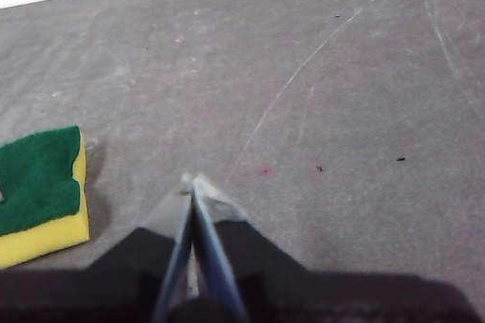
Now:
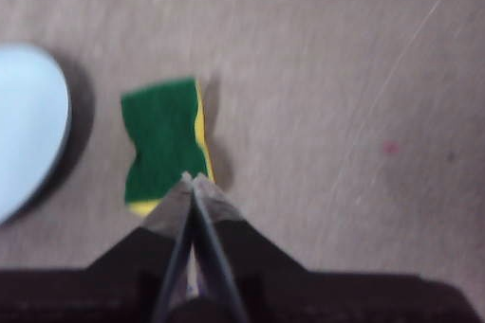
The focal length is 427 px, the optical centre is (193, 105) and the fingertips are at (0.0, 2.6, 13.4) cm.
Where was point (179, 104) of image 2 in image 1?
[60, 145]
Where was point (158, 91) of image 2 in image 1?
[40, 135]
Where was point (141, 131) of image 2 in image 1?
[12, 174]
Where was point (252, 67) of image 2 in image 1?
[139, 131]
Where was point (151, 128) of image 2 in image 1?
[24, 167]
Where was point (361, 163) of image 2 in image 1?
[240, 186]
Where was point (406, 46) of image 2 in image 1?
[273, 101]
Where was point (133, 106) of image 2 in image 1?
[8, 151]
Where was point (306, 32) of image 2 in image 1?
[189, 102]
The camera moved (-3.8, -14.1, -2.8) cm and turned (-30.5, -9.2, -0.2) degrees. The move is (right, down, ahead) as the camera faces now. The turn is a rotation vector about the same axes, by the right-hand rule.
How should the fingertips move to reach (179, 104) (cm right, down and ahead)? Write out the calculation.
In image 1: (60, 145)
Lens distortion: small
Without the rotation = (60, 145) rotated by (30.5, 9.2, 0.2) degrees = (125, -93)
Shift in y = -93 - 104 = -197 px
Pixels from centre = -93 - 105 = -198 px
Depth = (focal length · move down - pixels from centre · move ahead) / shift = (427 · (-14.1) - (-198) · (-2.8)) / (-197) = (-6020.7 - 554.4) / (-197) = -6575.1 / (-197) = 33.4 cm
Right of the camera = (x - centre x) · depth / focal length = (179 - 193) · 33.4 / 427 = -1.1 cm
Down from the camera = (y - centre y) · depth / focal length = (104 - 105) · 33.4 / 427 = -0.1 cm
From the fingertips = (right, down, depth) - fingertips = (-1.1, -0.1, 33.4) - (0.0, 2.6, 13.4) = (-1.1, -2.7, 20.0) cm
Between the fingers? no
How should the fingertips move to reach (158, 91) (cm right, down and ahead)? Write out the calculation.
In image 1: (40, 135)
Lens distortion: small
Without the rotation = (40, 135) rotated by (30.5, 9.2, 0.2) degrees = (103, -104)
Shift in y = -104 - 91 = -195 px
Pixels from centre = -104 - 105 = -209 px
Depth = (focal length · move down - pixels from centre · move ahead) / shift = (427 · (-14.1) - (-209) · (-2.8)) / (-195) = (-6020.7 - 585.2) / (-195) = -6605.9 / (-195) = 33.9 cm
Right of the camera = (x - centre x) · depth / focal length = (158 - 193) · 33.9 / 427 = -2.8 cm
Down from the camera = (y - centre y) · depth / focal length = (91 - 105) · 33.9 / 427 = -1.1 cm
From the fingertips = (right, down, depth) - fingertips = (-2.8, -1.1, 33.9) - (0.0, 2.6, 13.4) = (-2.8, -3.7, 20.5) cm
Between the fingers? no
